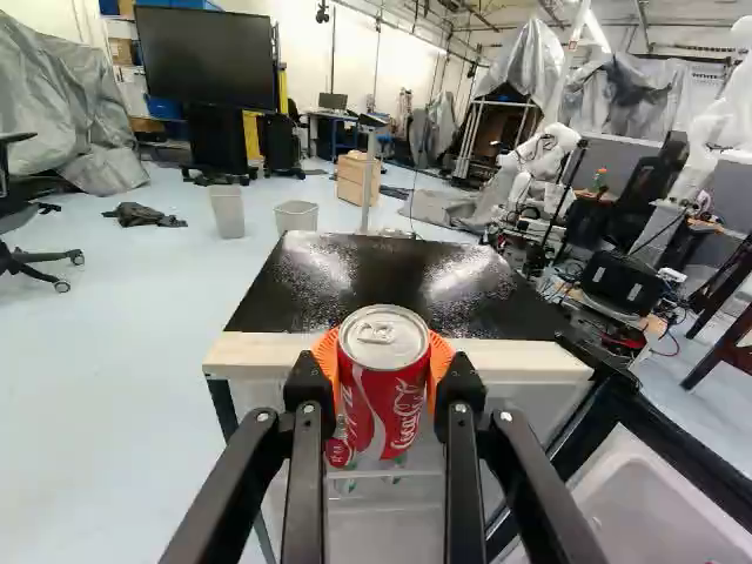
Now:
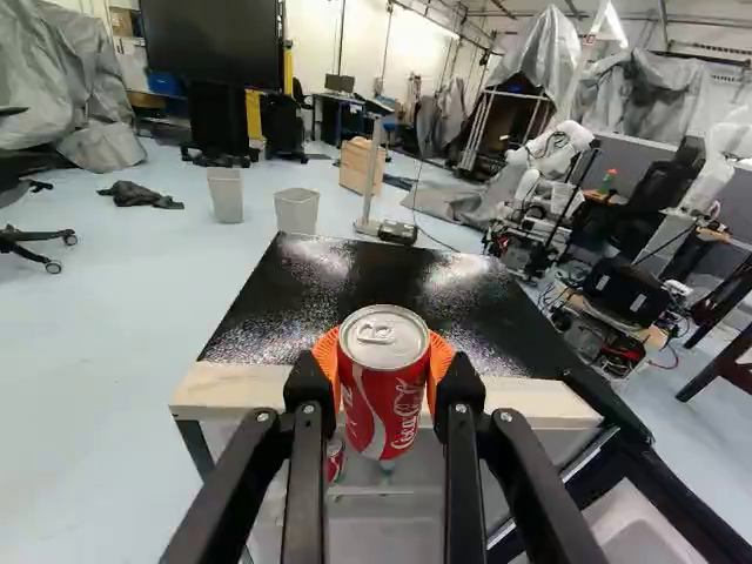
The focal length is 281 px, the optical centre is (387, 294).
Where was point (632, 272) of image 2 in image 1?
[627, 262]
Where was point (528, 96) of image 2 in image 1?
[516, 104]
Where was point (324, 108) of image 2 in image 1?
[319, 126]
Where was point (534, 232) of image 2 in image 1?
[529, 232]
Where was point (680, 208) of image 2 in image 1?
[669, 199]
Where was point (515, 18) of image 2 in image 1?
[499, 31]
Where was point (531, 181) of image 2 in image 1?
[523, 183]
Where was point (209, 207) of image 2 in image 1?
[212, 224]
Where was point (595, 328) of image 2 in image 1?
[594, 320]
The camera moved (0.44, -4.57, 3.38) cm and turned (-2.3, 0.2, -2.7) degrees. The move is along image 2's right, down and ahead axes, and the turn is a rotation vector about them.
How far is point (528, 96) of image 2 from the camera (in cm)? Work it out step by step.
Match in image 1: (516, 104)
Lens distortion: small
With the camera's turn undone = (516, 104) rotated by (2.3, -0.2, 2.7) degrees = (528, 94)
Disparity in y = 94 - 96 = -2 px, too small to triangulate
Depth ≈ 412.0 cm
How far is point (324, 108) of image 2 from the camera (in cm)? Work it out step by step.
Match in image 1: (319, 126)
Lens distortion: small
With the camera's turn undone = (319, 126) rotated by (2.3, -0.2, 2.7) degrees = (325, 107)
Disparity in x = 325 - 324 = 1 px, too small to triangulate
Depth ≈ 664.2 cm
